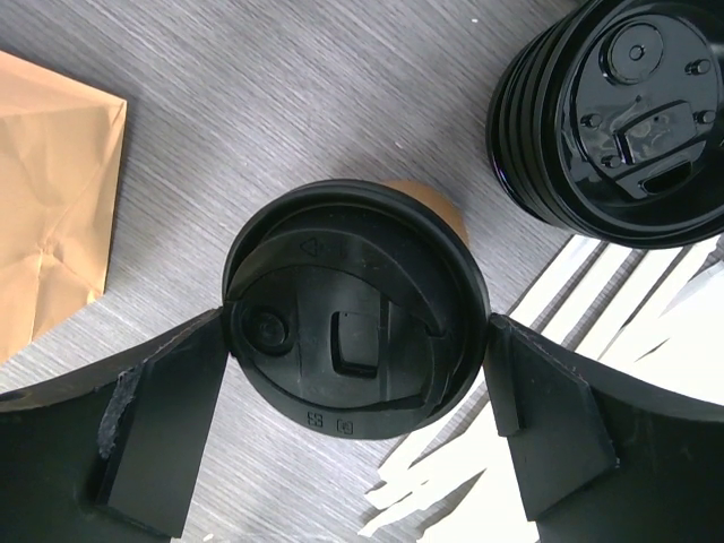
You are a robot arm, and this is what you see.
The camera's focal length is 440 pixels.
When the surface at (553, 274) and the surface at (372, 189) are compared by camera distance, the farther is the surface at (553, 274).
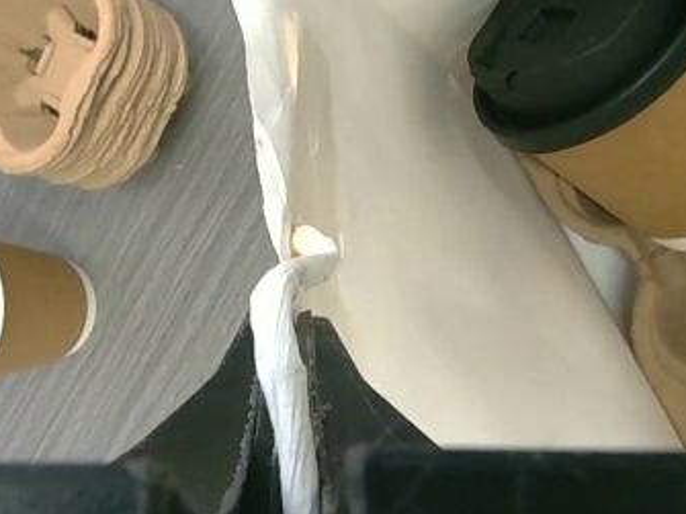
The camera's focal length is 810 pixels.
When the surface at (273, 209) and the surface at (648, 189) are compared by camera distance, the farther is the surface at (648, 189).
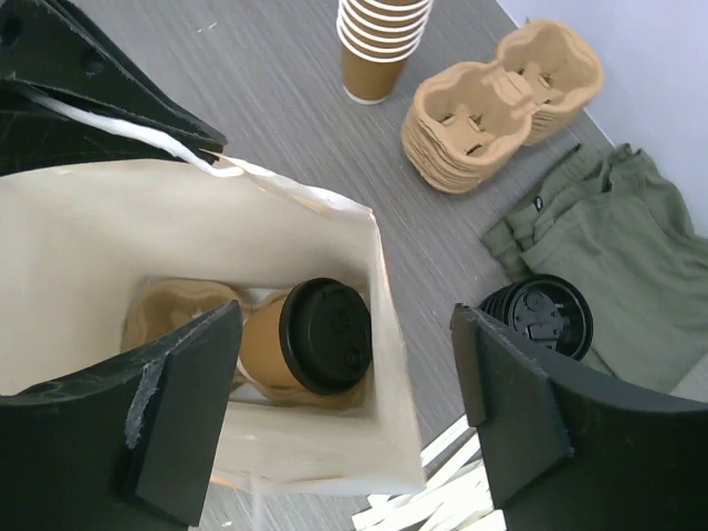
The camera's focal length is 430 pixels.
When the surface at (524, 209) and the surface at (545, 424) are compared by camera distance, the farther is the surface at (524, 209).
